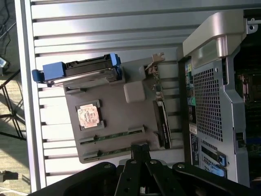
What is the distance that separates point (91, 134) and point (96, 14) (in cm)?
27.5

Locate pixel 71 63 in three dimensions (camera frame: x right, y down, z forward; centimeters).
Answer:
(-7.9, -4.9, 21.6)

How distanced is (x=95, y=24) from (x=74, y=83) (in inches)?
7.40

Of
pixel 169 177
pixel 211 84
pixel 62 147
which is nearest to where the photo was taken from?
pixel 169 177

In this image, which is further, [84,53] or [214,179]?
[84,53]

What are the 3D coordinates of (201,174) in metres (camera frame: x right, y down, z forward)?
(0.041, 0.043, 0.091)

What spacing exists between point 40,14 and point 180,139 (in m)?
0.436

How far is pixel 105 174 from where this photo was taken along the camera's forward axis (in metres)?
0.094

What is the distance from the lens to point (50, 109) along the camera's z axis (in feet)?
1.217

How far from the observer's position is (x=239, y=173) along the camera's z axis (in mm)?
207

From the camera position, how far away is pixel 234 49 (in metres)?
0.208

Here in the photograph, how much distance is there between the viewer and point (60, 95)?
0.370 meters

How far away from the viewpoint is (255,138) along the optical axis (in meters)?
0.358

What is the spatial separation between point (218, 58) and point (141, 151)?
0.177 meters

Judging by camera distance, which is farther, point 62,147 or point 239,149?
point 62,147

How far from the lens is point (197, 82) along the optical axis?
0.990 feet

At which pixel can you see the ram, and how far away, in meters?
(112, 135), 0.356 meters

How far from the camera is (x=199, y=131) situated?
0.308 meters
